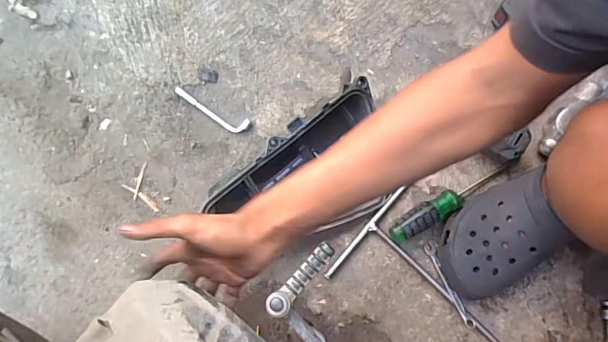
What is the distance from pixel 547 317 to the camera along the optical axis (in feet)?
1.883

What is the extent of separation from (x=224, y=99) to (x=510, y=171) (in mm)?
435

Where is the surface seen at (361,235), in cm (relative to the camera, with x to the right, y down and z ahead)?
(8.1, 9.1, 58.6)

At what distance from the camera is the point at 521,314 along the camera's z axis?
22.60 inches

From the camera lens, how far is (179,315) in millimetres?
311

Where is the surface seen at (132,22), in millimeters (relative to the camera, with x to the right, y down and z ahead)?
(-264, -228, 641)

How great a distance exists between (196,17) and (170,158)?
0.223m

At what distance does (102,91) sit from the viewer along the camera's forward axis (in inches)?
24.77

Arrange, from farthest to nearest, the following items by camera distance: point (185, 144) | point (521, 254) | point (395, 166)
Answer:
point (185, 144) → point (521, 254) → point (395, 166)

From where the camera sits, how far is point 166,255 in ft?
1.427

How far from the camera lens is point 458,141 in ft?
1.157

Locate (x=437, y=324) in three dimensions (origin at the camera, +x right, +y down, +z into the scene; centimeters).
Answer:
(18.4, 21.2, 57.4)

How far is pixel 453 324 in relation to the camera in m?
0.573

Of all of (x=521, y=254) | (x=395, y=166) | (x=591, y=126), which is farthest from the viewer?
(x=521, y=254)

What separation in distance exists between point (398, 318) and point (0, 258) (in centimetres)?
55.3

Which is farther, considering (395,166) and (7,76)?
(7,76)

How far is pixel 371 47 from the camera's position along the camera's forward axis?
640mm

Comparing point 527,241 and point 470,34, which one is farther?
point 470,34

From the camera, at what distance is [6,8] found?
25.59 inches

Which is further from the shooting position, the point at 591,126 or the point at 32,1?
the point at 32,1

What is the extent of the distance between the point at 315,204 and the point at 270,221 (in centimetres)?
4.5

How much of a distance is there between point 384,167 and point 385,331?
0.309 m

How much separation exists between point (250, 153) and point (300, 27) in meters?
0.213
